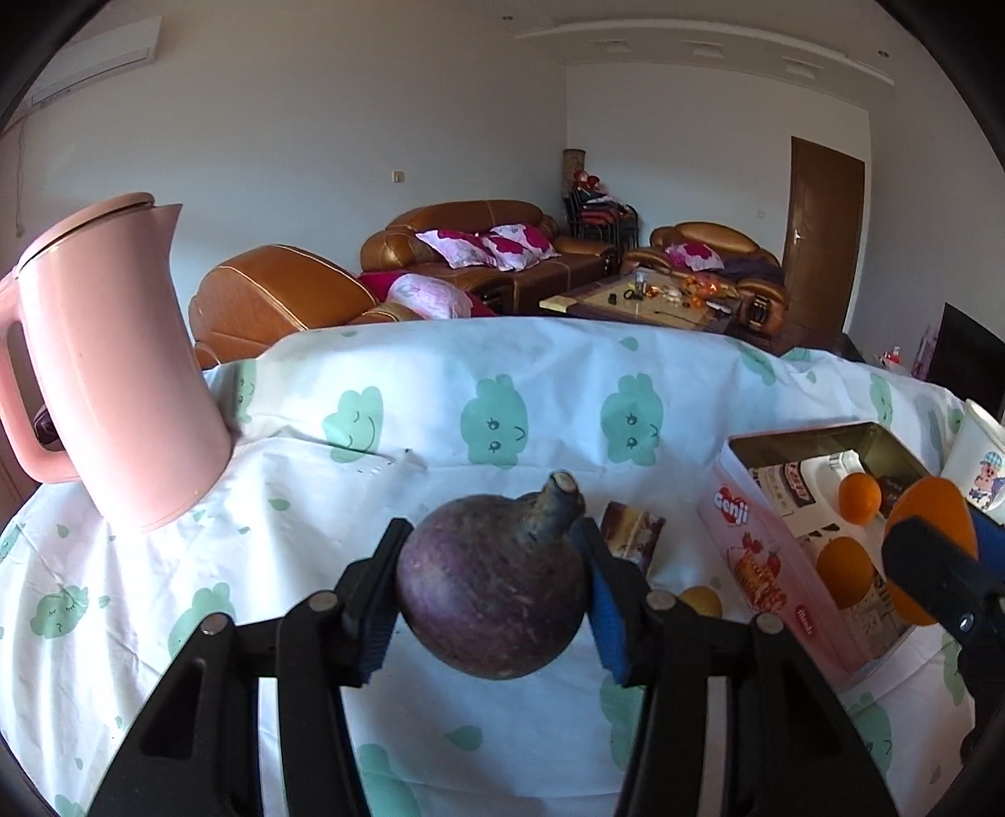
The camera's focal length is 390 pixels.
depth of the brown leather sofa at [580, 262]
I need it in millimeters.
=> 2851
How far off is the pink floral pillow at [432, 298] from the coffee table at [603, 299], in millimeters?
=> 862
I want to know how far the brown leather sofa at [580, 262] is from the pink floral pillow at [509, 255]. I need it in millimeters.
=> 745
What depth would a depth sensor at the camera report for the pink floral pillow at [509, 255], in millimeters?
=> 2439
